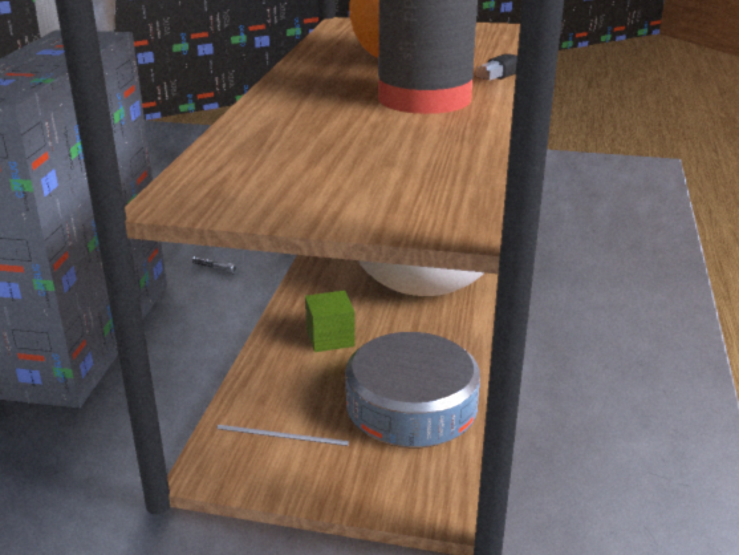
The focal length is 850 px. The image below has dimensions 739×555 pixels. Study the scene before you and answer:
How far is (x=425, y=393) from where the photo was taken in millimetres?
513

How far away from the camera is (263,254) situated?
29.96 inches

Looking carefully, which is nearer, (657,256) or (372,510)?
(372,510)

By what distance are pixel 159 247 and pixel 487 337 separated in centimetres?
27.4

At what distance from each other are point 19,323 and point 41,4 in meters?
0.489

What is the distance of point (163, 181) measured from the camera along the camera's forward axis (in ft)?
1.444

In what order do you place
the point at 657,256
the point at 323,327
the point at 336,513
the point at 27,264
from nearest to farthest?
the point at 336,513, the point at 27,264, the point at 323,327, the point at 657,256

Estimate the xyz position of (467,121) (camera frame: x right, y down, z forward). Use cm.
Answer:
(5.9, -9.5, 51.8)

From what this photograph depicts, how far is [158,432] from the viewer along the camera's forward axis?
46.2 cm

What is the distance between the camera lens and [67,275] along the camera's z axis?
0.536 metres

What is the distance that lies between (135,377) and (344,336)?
203 mm

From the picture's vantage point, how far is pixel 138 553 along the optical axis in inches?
18.09

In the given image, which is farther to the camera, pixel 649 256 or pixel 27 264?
pixel 649 256

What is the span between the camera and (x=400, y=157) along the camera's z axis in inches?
18.42

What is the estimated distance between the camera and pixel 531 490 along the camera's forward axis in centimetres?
50.4

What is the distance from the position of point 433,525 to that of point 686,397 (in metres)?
0.220

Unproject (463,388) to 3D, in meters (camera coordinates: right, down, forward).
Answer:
(0.057, 0.067, 0.518)
